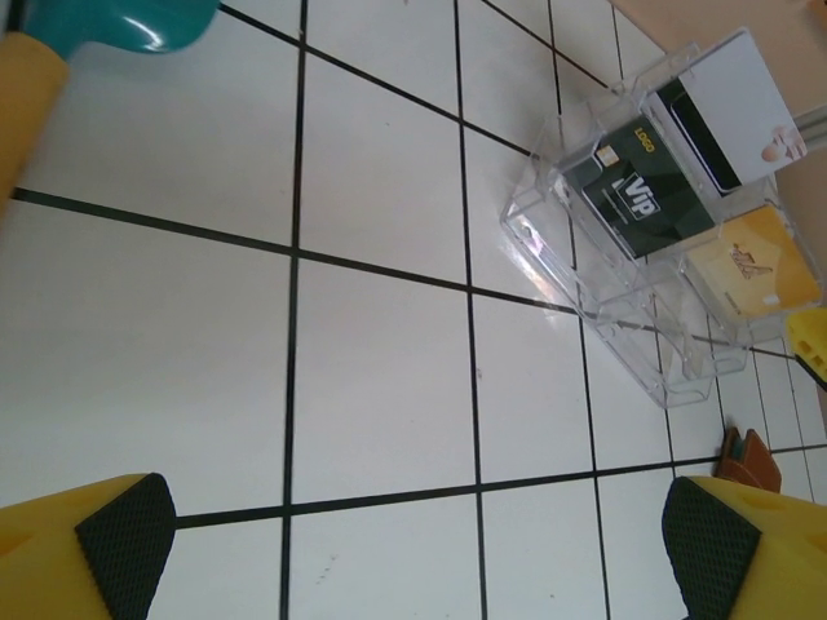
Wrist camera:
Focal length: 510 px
Would the white card at pixel (730,97) be right of centre in a horizontally flipped copy of this image?

No.

Which gripper side, right or left, should face away from the white card at pixel (730,97) for a sideways push, as the camera sees it?

Left.

Would turning the camera to the right make the dark card at pixel (640,200) drift toward the edge of the frame?

No.

